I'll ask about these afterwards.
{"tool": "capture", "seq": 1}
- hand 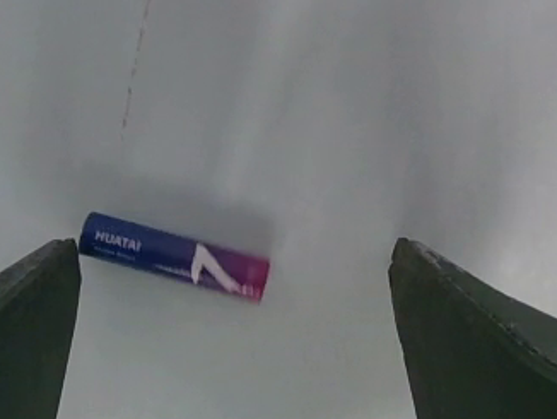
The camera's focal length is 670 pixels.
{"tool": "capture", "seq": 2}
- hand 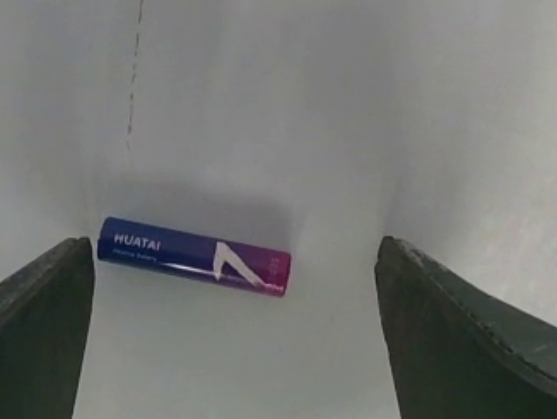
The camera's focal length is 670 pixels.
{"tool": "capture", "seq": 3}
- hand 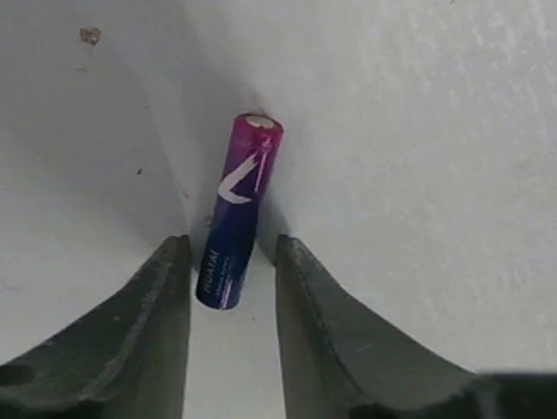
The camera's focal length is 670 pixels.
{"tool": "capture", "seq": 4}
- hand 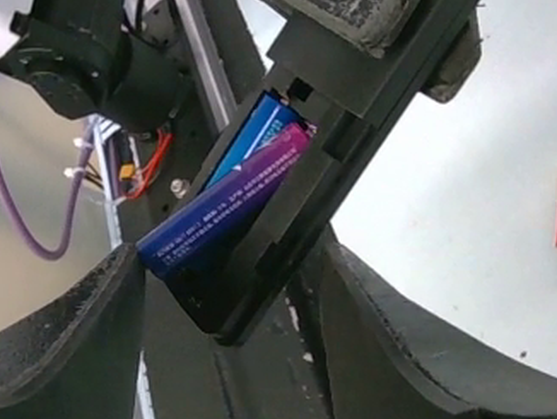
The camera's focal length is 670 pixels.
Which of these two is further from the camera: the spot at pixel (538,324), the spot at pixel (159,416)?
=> spot at pixel (159,416)
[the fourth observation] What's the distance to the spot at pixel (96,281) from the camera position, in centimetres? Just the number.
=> 11.5
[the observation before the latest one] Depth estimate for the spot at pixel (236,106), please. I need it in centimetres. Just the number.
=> 13.8
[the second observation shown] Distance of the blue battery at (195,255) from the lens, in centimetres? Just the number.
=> 15.0
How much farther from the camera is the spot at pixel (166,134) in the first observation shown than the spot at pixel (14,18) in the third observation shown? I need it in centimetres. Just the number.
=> 3.0
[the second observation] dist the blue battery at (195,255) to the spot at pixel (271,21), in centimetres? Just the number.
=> 5.6
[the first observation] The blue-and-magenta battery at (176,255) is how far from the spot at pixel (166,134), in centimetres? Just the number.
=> 2.9
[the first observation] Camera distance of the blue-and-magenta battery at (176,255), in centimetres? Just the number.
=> 15.3
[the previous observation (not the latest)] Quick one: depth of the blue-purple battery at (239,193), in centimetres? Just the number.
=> 13.9
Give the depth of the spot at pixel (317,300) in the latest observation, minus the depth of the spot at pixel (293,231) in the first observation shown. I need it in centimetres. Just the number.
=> 22.8
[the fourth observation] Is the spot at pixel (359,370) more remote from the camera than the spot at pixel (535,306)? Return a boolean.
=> false
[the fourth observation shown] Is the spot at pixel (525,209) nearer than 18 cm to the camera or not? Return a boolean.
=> false
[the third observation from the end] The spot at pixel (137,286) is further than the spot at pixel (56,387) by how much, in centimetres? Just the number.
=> 4.2
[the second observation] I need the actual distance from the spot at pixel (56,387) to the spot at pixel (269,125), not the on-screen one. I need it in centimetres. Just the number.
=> 7.4
